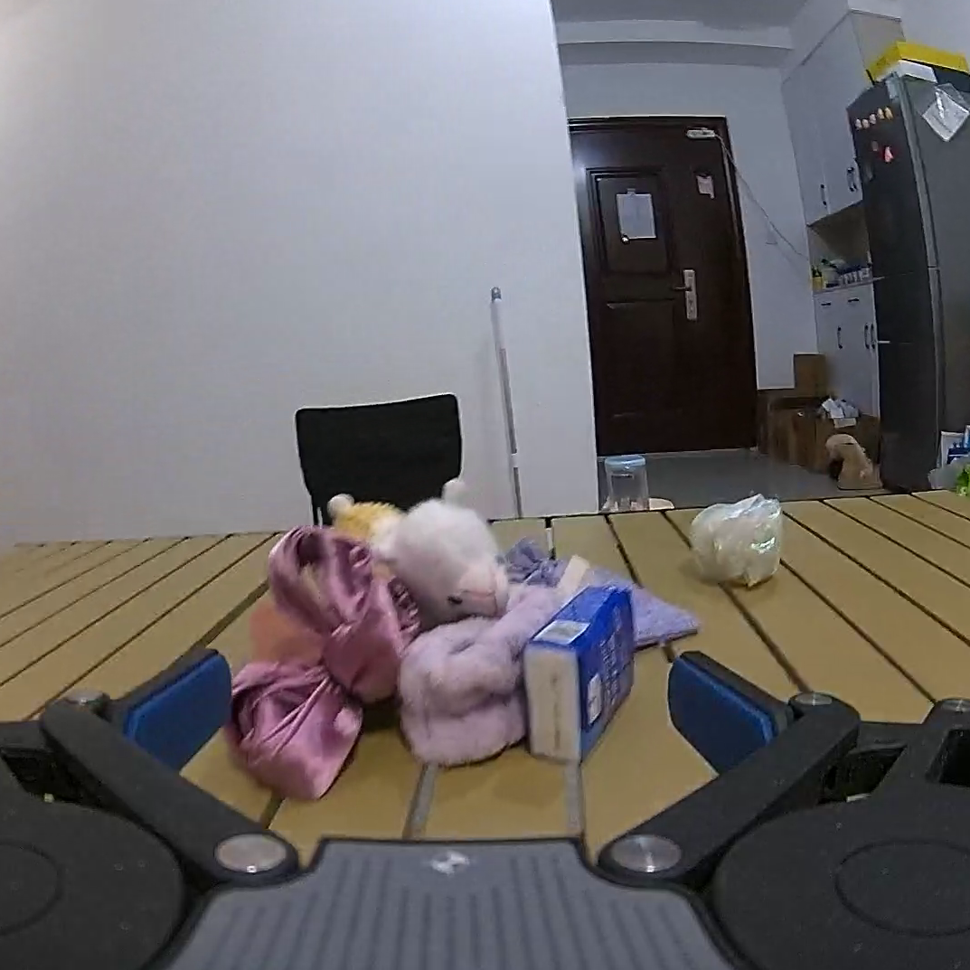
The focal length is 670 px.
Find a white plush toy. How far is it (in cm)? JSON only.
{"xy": [442, 549], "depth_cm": 30.7}
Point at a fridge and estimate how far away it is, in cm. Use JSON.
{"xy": [939, 247], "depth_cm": 199.7}
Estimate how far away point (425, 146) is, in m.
1.75
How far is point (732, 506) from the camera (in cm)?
43.9
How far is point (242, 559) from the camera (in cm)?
64.5
